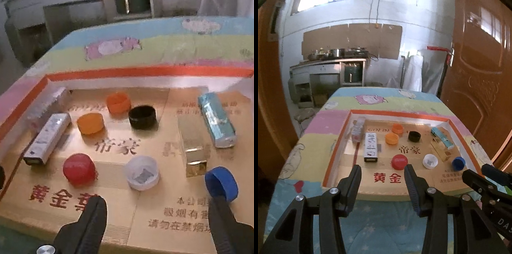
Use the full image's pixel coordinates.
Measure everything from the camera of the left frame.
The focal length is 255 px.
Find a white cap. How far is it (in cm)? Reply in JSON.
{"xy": [141, 172], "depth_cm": 21.5}
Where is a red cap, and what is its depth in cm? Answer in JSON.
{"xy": [79, 168], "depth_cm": 22.4}
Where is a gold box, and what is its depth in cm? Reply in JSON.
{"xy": [196, 153], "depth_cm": 21.3}
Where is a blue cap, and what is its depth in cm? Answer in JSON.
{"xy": [222, 181], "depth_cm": 17.8}
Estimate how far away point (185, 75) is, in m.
0.309
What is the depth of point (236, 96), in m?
0.294
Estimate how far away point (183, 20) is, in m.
0.557
